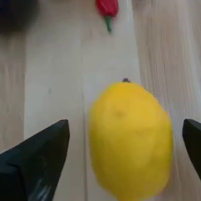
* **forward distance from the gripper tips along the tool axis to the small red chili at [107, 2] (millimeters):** 72
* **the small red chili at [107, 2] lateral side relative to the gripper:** left
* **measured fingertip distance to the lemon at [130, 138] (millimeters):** 18
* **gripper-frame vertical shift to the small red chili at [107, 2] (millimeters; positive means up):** +72
